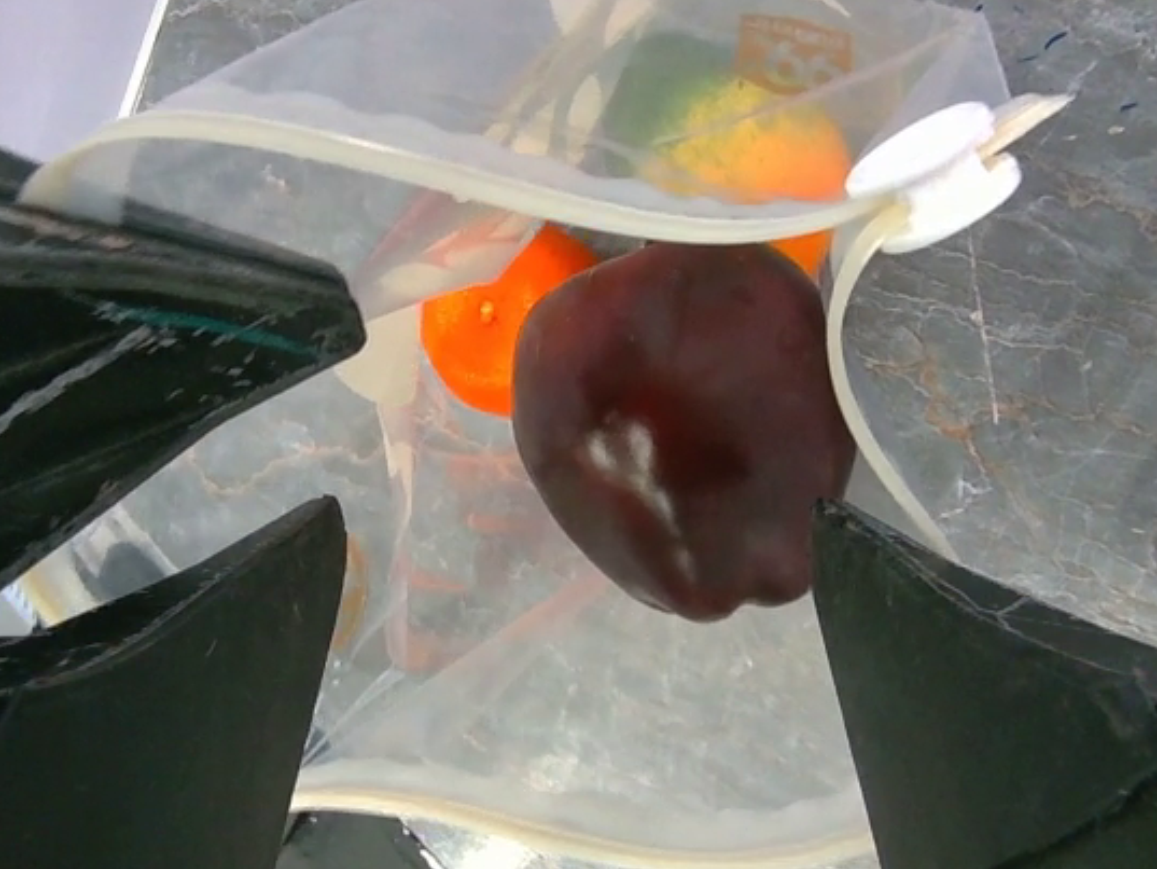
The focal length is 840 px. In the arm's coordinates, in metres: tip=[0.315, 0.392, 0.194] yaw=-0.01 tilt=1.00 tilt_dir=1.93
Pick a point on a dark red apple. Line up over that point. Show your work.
Dark red apple: pixel (677, 421)
Spot straight below the gripper: (635, 498)
Error right in the picture ≈ 0.008 m
Error up in the picture ≈ 0.016 m
Picture right, in the arm's axes = (cos(yaw), sin(yaw)) = (cos(-0.01), sin(-0.01)) = (1.000, -0.010)
Picture up, in the arm's axes = (-sin(yaw), cos(yaw)) = (0.010, 1.000)
Move = error right * picture right + error up * picture up = 0.008 * (1.000, -0.010) + 0.016 * (0.010, 1.000) = (0.008, 0.016) m
Target = tip + move = (0.315, 0.392) + (0.008, 0.016) = (0.323, 0.408) m
Length of the move = sqrt(0.008^2 + 0.016^2) = 0.018 m
Already lined up (within 0.02 m)? 0.018 < 0.02, so yes
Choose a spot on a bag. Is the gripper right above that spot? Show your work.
Bag: pixel (705, 719)
Spot straight below the gripper: (635, 498)
Error right in the picture ≈ -0.043 m (measured in the arm's xy plane; from this camera angle, the point appears right of the landing spot)
Error up in the picture ≈ -0.100 m
Picture right, in the arm's axes = (cos(yaw), sin(yaw)) = (cos(-0.01), sin(-0.01)) = (1.000, -0.010)
Picture up, in the arm's axes = (-sin(yaw), cos(yaw)) = (0.010, 1.000)
Move = error right * picture right + error up * picture up = -0.043 * (1.000, -0.010) + (-0.100) * (0.010, 1.000) = (-0.044, -0.100) m
Target = tip + move = (0.315, 0.392) + (-0.044, -0.100) = (0.271, 0.292) m
Length of the move = sqrt((-0.044)^2 + (-0.100)^2) = 0.109 m
Lined up (within 0.02 m)? 0.109 >= 0.02, so no
